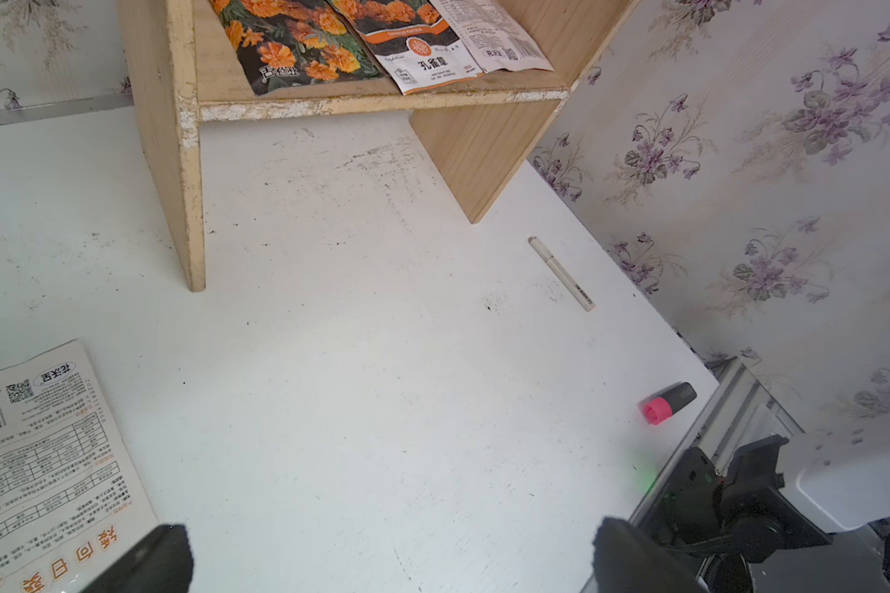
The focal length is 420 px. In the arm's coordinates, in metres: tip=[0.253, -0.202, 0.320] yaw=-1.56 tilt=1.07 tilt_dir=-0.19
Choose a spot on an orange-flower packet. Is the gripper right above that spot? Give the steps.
Orange-flower packet: at (294, 41)
Where the gripper would land: (263, 577)
Gap right in the image ≈ -0.047 m (measured in the arm's xy plane; from this camera angle, the point appears right of the landing spot)
Gap up in the image ≈ 0.314 m
Image right, in the arm's axes = (cos(yaw), sin(yaw)) = (cos(-1.56), sin(-1.56)) = (0.011, -1.000)
Image up, in the arm's axes = (-sin(yaw), cos(yaw)) = (1.000, 0.011)
Move = gap right × image right + gap up × image up = -0.047 × (0.011, -1.000) + 0.314 × (1.000, 0.011) = (0.313, 0.050) m
Target = tip + move = (0.253, -0.202) + (0.313, 0.050) = (0.566, -0.152) m
Length of the move = √(0.313² + 0.050²) = 0.317 m
Lined up (within 0.02 m)? 0.317 ≥ 0.02, so no
